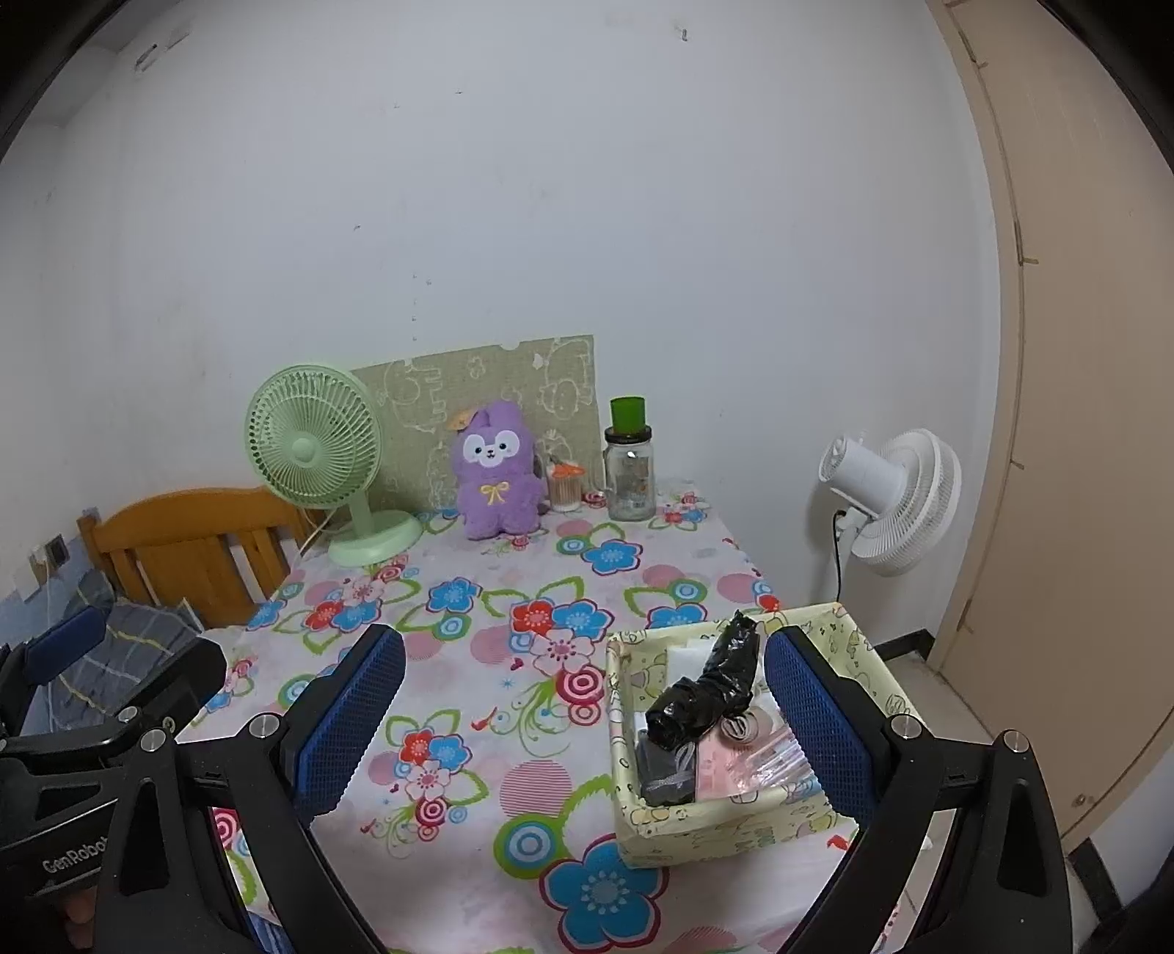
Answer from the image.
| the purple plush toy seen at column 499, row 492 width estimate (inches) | 5.0 |
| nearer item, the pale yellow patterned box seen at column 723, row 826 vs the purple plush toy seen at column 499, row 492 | pale yellow patterned box |
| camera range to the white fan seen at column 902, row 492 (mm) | 667 |
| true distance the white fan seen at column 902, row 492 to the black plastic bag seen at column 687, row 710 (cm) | 67.5 |
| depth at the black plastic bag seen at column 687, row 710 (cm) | 25.2 |
